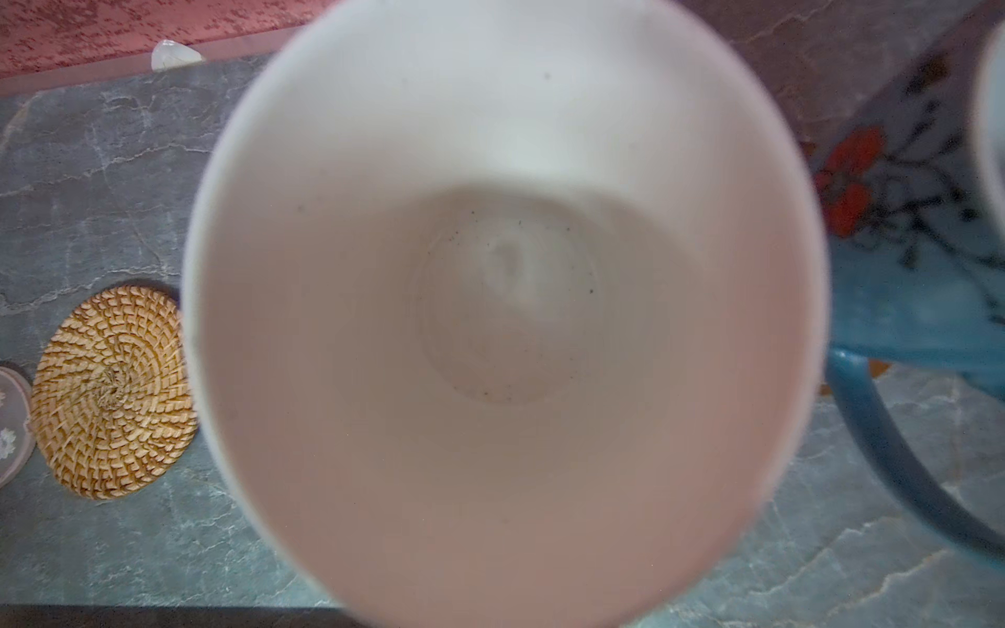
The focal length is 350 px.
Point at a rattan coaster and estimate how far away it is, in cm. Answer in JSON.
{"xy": [113, 415], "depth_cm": 19.4}
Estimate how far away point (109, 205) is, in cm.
21.6
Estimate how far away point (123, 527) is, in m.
0.191
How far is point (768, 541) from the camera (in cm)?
15.7
